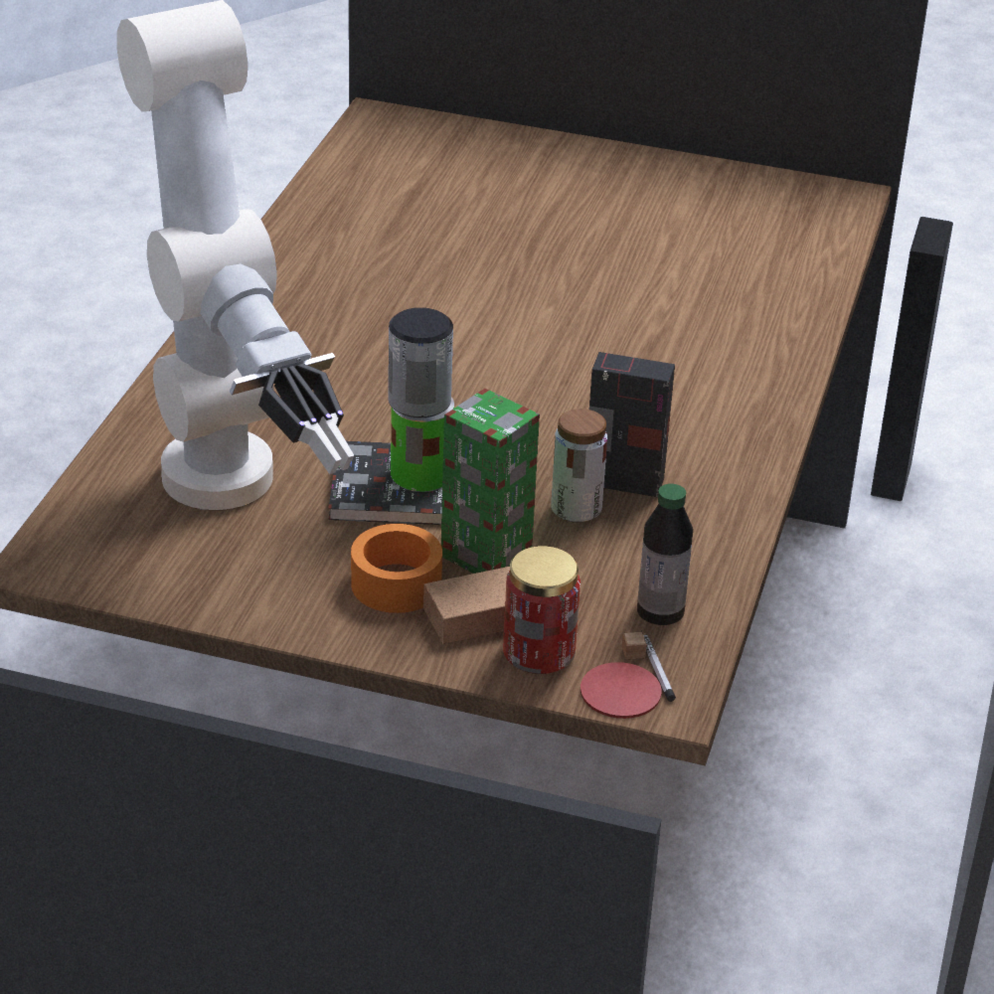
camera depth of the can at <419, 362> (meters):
2.63
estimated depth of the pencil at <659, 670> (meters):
2.52
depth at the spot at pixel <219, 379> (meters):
2.66
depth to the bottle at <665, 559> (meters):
2.54
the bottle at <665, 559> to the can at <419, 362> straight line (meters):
0.36
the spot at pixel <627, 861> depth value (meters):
2.08
